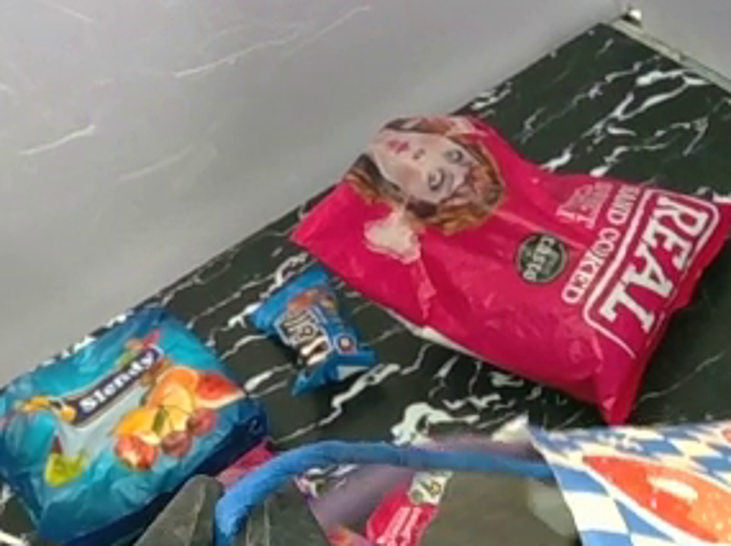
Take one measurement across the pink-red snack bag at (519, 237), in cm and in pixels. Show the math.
True size ≈ 21.5 cm
Endpoints: (360, 158), (670, 313)
Size in pixels = √((670 - 360)² + (313 - 158)²) = 347 px
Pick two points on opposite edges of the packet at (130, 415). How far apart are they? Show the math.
True size ≈ 16.1 cm
Endpoints: (21, 498), (214, 353)
Size in pixels = √((214 - 21)² + (498 - 353)²) = 241 px
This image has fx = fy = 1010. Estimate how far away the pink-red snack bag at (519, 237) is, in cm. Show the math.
Distance = focal length × true size / size in pixels = 1010 × 21.5 / 347 = 62.6 cm
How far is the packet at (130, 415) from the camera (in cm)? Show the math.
Distance = focal length × true size / size in pixels = 1010 × 16.1 / 241 = 67.5 cm
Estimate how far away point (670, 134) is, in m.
0.744
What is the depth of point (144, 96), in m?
0.757
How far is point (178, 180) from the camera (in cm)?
81.3
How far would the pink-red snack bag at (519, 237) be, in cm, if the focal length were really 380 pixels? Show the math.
Distance = focal length × true size / size in pixels = 380 × 21.5 / 347 = 23.5 cm
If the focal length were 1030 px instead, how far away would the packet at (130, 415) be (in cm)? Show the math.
Distance = focal length × true size / size in pixels = 1030 × 16.1 / 241 = 68.8 cm
